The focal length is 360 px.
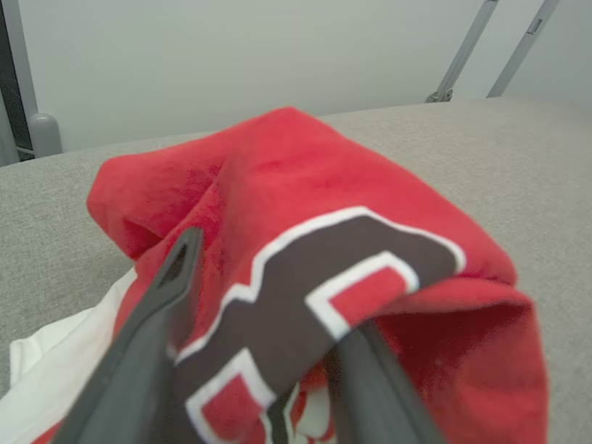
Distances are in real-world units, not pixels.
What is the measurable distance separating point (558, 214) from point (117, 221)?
373 mm

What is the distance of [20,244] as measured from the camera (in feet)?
0.628

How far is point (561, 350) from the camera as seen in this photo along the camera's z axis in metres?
0.221

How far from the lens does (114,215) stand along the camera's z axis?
13.1 centimetres

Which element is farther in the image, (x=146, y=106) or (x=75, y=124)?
(x=146, y=106)

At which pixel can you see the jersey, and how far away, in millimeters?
(313, 181), 92 millimeters

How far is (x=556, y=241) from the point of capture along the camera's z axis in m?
0.309

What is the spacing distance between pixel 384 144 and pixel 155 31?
0.381 metres

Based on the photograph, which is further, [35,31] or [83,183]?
[35,31]

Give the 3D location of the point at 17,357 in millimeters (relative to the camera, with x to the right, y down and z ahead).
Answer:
(-125, 62, 144)

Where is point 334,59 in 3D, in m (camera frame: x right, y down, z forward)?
(0.081, -0.349, 0.775)

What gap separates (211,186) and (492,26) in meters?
1.139

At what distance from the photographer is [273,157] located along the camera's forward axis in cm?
9.7

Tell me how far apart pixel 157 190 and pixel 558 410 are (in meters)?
0.222

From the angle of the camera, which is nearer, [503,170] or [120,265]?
[120,265]

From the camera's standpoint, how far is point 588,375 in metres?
0.213

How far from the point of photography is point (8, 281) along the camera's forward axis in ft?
0.564

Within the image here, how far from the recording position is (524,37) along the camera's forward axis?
0.930 meters
